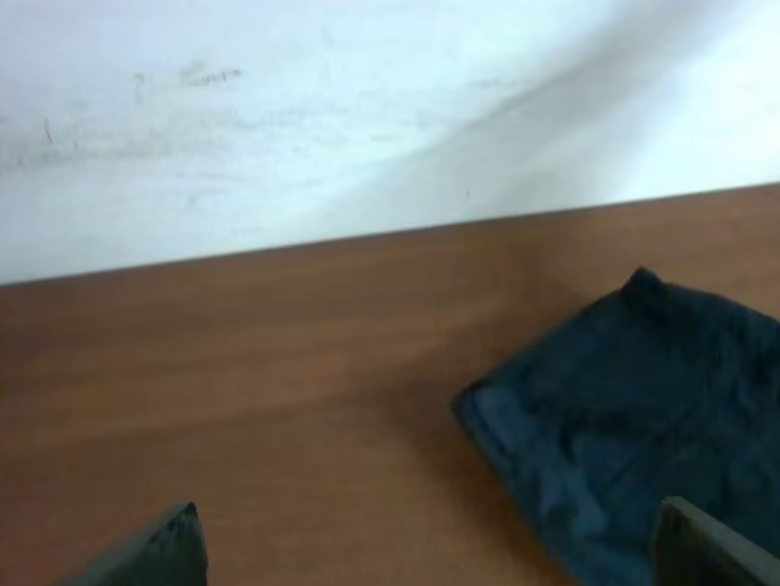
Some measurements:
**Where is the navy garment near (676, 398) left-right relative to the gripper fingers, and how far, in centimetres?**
Approximately 17.7 centimetres right.

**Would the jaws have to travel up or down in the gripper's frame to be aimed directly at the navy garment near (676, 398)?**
The gripper should go down.

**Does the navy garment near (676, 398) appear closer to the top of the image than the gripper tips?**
Yes.

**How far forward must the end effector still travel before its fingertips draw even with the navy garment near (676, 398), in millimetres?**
It's 286 millimetres.

